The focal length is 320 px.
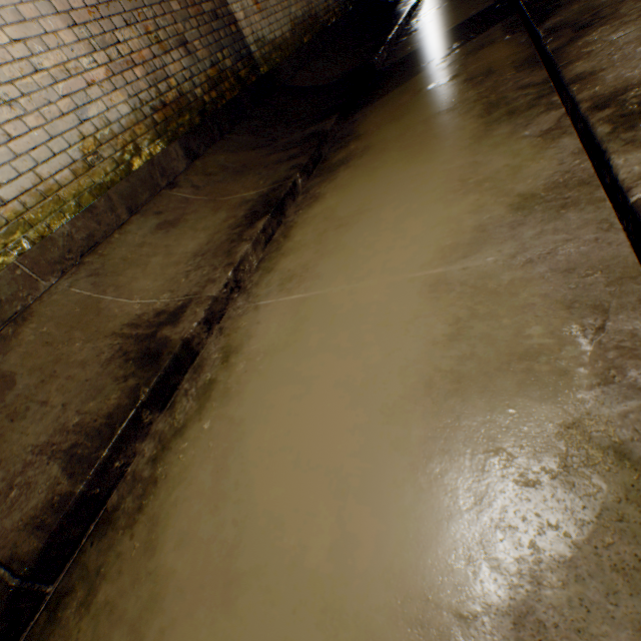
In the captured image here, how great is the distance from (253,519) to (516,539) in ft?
2.06

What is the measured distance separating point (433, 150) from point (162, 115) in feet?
9.31

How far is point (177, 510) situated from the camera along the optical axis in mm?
1020

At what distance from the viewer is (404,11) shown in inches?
291

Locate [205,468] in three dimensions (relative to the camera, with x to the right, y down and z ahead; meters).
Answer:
(-0.39, 0.50, 1.08)

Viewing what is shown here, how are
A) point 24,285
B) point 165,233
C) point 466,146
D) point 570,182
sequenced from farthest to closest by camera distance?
point 165,233 → point 24,285 → point 466,146 → point 570,182

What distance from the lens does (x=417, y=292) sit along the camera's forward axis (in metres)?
1.17

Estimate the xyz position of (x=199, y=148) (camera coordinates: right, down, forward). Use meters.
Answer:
(-1.31, -1.86, 3.47)

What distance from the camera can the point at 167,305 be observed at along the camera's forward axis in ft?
6.11

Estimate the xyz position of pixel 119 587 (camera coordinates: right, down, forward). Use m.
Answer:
(-0.58, 0.78, 0.93)

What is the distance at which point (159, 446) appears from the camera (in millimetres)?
1275

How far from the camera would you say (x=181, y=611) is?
802 millimetres

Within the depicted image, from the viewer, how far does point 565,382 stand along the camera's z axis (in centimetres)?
74

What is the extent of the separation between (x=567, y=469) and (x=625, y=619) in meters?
0.22

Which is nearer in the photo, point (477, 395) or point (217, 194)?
point (477, 395)

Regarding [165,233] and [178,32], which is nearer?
[165,233]

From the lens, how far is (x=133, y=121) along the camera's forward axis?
2982 mm

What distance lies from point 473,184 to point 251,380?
1313mm

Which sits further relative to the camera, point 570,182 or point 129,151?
point 129,151

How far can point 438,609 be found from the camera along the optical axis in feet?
1.92

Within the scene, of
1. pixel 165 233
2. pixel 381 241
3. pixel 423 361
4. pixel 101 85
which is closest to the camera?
pixel 423 361

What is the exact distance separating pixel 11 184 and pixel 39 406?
164cm

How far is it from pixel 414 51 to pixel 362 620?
568cm
